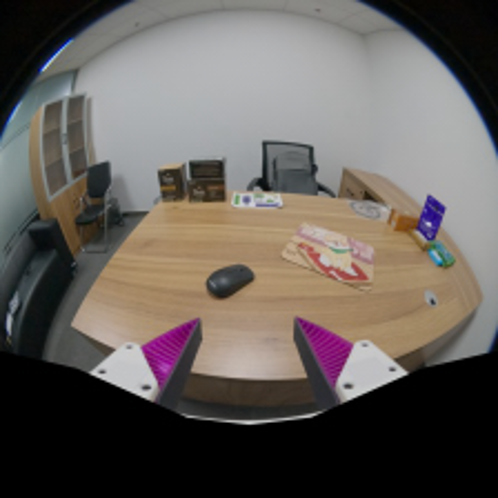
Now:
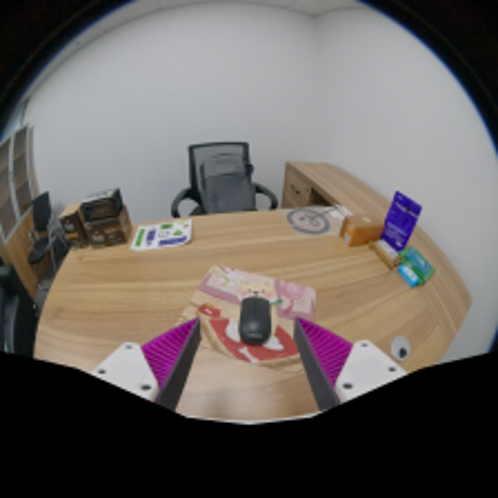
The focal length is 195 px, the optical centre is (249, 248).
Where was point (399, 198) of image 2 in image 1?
[430, 200]
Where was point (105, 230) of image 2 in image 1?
[208, 186]
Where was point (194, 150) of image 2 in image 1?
[267, 145]
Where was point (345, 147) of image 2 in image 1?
[393, 161]
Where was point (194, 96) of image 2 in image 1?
[265, 98]
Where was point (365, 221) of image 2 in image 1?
[406, 213]
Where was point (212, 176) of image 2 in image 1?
[283, 170]
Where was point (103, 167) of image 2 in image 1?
[172, 149]
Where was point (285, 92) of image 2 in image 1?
[343, 105]
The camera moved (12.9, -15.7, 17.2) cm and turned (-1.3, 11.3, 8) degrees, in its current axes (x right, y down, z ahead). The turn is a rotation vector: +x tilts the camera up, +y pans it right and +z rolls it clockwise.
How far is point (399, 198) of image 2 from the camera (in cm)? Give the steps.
In image 1: (430, 200)
Lens distortion: too large to triangulate
Estimated depth ≈ 50.0 cm
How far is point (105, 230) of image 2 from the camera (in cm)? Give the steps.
In image 1: (208, 186)
Lens distortion: too large to triangulate
Estimated depth ≈ 48.0 cm
